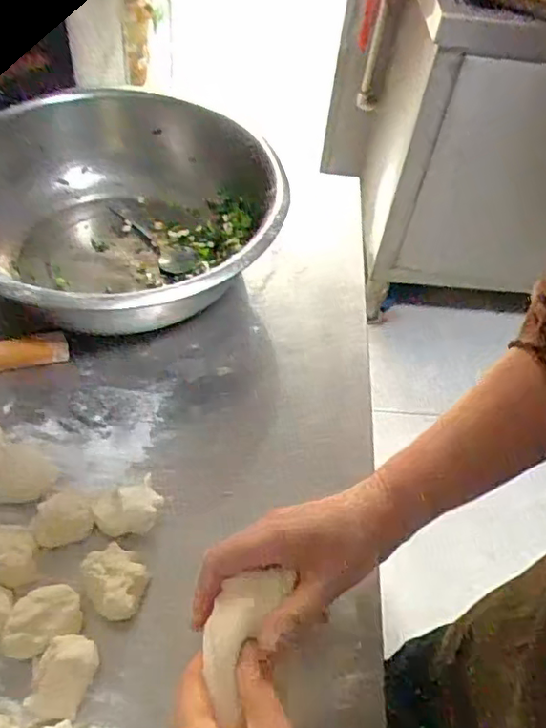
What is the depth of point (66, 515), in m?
0.441
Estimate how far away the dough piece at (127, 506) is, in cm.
45.3
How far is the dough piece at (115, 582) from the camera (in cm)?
42.2
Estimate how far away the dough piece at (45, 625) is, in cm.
40.4
